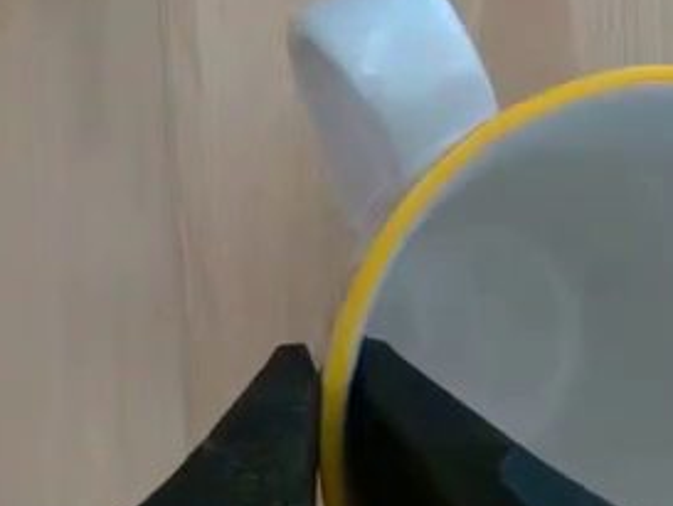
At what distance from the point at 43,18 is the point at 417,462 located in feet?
0.67

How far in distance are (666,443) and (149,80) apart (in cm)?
17.3

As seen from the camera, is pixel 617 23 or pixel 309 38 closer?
pixel 309 38

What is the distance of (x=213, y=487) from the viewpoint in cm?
6.5

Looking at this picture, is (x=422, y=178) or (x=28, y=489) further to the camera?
(x=28, y=489)

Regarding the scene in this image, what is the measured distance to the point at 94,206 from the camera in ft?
0.76

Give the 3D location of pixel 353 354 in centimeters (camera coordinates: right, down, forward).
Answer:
(0.2, 1.2, 9.3)

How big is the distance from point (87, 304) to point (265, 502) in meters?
0.18

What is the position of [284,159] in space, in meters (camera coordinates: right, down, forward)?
(-0.013, -0.023, 0.193)

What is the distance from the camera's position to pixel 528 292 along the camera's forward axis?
0.13 metres

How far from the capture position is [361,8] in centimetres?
10.3

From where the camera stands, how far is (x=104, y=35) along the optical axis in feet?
0.76

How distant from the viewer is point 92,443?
0.766 feet

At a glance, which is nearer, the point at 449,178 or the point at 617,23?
the point at 449,178

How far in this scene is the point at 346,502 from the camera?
0.09 m

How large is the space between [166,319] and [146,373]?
1.7cm

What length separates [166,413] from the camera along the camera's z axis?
0.23 m

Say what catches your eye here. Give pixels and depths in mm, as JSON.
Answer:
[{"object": "handle", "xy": [393, 45], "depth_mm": 101}]
